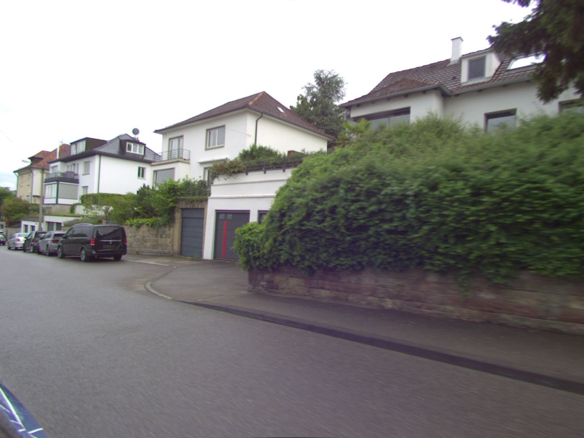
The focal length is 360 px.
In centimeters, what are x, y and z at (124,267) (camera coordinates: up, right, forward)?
(-213, -753, 1643)

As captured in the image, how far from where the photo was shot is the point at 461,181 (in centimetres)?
518

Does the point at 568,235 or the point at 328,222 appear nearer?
the point at 568,235

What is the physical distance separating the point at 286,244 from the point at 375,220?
2004 millimetres

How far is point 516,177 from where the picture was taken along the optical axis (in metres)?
4.72

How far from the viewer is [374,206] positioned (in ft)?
19.5

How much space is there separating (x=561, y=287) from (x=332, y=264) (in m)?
3.41

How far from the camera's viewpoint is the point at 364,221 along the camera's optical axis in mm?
6105

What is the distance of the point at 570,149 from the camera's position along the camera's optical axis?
15.6 feet

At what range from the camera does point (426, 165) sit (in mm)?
5485

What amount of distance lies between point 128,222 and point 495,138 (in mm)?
24931

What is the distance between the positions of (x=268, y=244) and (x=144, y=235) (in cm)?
1843

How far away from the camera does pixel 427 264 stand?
18.6ft

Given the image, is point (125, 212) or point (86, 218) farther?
point (86, 218)

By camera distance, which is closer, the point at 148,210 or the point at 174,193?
the point at 174,193

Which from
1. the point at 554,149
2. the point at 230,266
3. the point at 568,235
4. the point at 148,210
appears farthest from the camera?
the point at 148,210

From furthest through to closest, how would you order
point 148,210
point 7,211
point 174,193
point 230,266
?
point 7,211, point 148,210, point 174,193, point 230,266

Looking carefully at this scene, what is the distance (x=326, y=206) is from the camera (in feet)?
21.5

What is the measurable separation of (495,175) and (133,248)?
24056 mm

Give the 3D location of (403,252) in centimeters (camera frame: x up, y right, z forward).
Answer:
(-53, 181, 588)

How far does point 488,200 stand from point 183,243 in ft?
60.2

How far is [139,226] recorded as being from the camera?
24030mm

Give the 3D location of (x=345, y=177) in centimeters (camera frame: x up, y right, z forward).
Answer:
(72, 95, 645)
